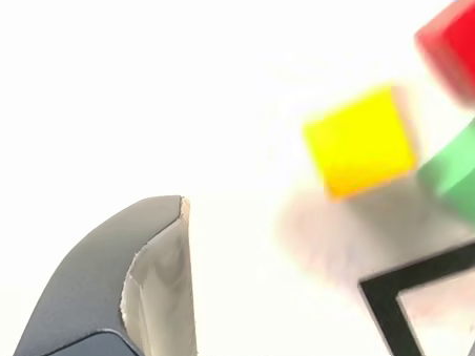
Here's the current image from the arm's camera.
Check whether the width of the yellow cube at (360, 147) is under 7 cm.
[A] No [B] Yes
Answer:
[B] Yes
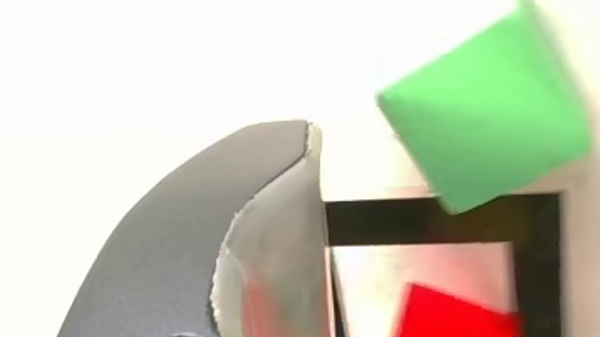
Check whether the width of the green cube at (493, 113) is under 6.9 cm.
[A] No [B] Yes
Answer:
[B] Yes
